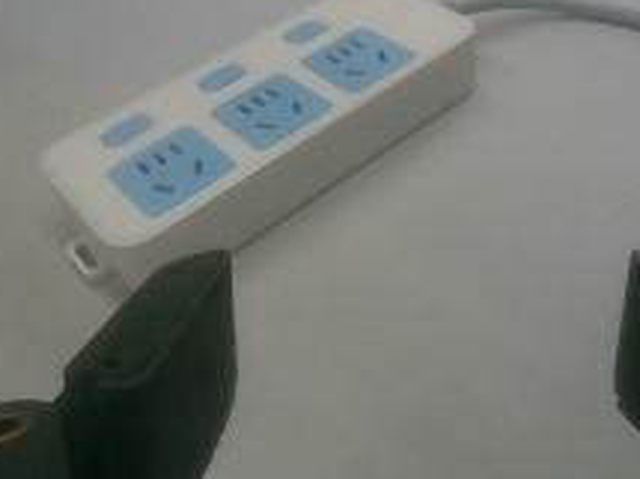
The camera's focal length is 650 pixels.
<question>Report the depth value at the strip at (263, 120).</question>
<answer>I'd estimate 235 mm.</answer>
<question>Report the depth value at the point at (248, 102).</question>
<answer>I'd estimate 244 mm.</answer>
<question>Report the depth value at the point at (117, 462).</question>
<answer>I'd estimate 69 mm.</answer>
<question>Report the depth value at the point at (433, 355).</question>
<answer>I'd estimate 195 mm.</answer>
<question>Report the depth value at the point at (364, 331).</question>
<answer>I'd estimate 205 mm.</answer>
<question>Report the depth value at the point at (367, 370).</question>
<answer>I'd estimate 195 mm.</answer>
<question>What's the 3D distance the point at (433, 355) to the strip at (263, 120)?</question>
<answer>Roughly 103 mm in a straight line.</answer>
